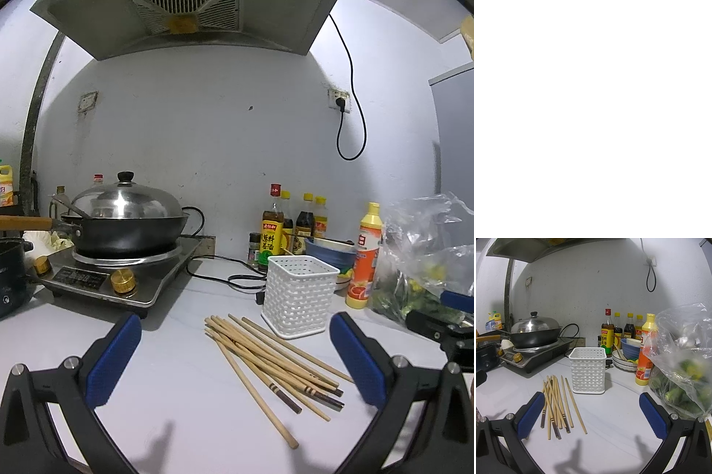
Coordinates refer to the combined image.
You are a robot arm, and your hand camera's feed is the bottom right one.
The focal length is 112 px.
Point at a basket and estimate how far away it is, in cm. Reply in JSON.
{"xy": [588, 370], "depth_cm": 29.7}
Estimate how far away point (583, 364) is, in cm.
29.0
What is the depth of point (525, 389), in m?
0.332
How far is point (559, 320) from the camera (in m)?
0.785
